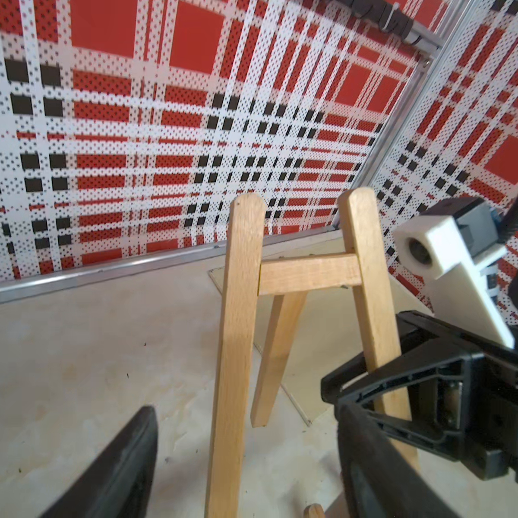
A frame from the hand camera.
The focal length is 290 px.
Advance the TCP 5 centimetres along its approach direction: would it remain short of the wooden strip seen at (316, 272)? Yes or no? Yes
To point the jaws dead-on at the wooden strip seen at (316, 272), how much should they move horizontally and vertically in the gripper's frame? It needs 4.0 centimetres right and 0.5 centimetres up.
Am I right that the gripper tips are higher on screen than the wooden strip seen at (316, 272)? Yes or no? No.
